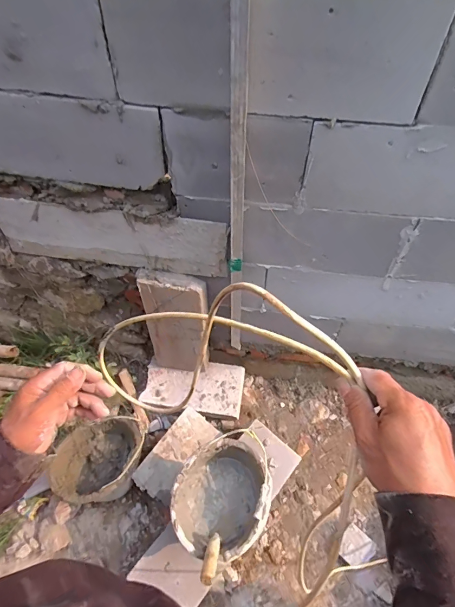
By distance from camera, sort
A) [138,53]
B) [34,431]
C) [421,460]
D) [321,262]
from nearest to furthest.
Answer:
1. [421,460]
2. [34,431]
3. [138,53]
4. [321,262]

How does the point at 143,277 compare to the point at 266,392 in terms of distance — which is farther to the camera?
the point at 266,392

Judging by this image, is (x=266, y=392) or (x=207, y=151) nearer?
(x=207, y=151)

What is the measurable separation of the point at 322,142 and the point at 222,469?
932mm

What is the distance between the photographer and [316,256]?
0.949 m

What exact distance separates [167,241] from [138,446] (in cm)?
65.9

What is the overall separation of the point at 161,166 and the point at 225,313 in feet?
1.726

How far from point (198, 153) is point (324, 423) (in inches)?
40.92

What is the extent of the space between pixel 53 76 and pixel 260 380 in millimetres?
1159

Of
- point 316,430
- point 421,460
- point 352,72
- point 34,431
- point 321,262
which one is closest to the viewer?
point 421,460

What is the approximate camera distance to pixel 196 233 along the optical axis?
0.929 m

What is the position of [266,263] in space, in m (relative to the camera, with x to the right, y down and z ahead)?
(0.111, -0.114, 0.988)

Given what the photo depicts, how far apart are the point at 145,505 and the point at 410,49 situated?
1385 millimetres

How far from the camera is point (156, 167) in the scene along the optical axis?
0.825m

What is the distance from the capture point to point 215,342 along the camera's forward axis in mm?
1275

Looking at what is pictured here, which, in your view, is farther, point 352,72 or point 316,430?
point 316,430

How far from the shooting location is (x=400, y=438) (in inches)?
9.88

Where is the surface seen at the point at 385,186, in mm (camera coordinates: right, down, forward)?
(357, -264, 778)

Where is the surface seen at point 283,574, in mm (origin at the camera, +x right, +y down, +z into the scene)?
(168, 821, 1041)

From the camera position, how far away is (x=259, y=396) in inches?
54.39

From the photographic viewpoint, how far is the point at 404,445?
0.248 m

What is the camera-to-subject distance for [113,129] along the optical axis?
30.12 inches

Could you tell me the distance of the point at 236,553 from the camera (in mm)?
848
